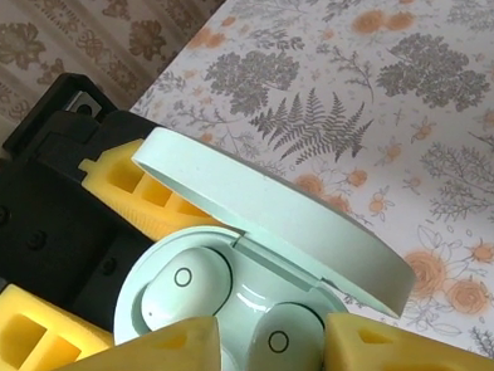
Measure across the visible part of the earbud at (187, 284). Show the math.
True size ≈ 2.0 cm
Endpoints: (143, 296), (230, 274)
Size in the image = sqrt((230 - 143)^2 + (296 - 274)^2) = 90 px
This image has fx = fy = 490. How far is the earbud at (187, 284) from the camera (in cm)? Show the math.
Distance = focal length * true size / size in the image = 490 * 2.0 / 90 = 10.9 cm
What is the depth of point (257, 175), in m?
0.092
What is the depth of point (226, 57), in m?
0.704
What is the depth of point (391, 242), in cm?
43.9
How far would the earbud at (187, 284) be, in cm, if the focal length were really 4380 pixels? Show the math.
Distance = focal length * true size / size in the image = 4380 * 2.0 / 90 = 97.3 cm
